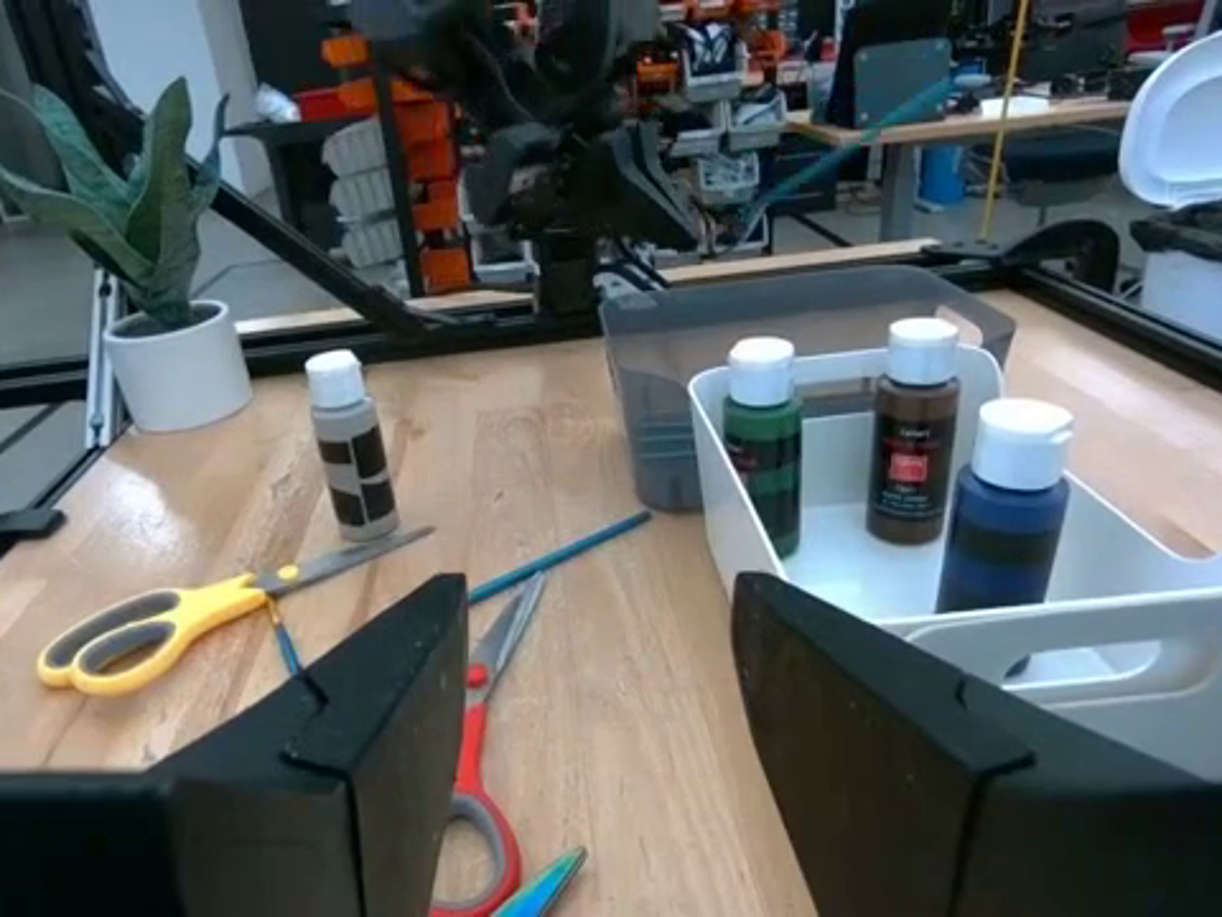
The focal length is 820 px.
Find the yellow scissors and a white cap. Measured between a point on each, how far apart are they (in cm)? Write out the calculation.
Yellow scissors: at (138, 635), depth ≈ 38.6 cm
White cap: at (1027, 429), depth ≈ 26.5 cm
Gap across the image ≈ 35.6 cm
Depth gap = 38.6 − 26.5 = 12.1 cm
Distance = √(gap across the image² + depth gap²) = √(35.6² + 12.1²) = 37.6 cm
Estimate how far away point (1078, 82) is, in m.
2.44
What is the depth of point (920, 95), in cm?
218.6
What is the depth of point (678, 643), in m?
0.34
